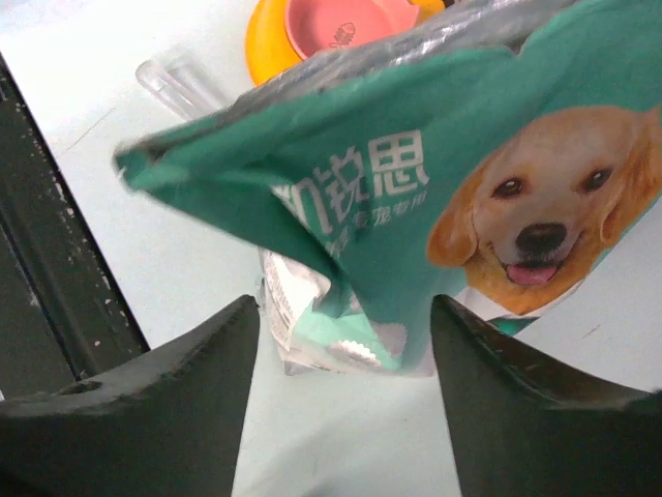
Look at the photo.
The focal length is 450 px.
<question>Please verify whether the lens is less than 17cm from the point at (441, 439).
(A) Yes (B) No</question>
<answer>B</answer>
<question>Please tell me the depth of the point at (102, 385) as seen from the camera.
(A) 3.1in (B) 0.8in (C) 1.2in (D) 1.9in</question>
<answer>A</answer>
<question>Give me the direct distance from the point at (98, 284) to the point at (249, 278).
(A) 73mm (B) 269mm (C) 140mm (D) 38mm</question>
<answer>C</answer>
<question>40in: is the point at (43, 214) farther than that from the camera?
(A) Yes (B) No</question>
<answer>B</answer>
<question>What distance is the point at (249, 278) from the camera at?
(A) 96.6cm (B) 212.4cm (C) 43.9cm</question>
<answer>C</answer>
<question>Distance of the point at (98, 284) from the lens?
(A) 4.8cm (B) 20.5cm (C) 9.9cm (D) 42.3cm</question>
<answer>D</answer>
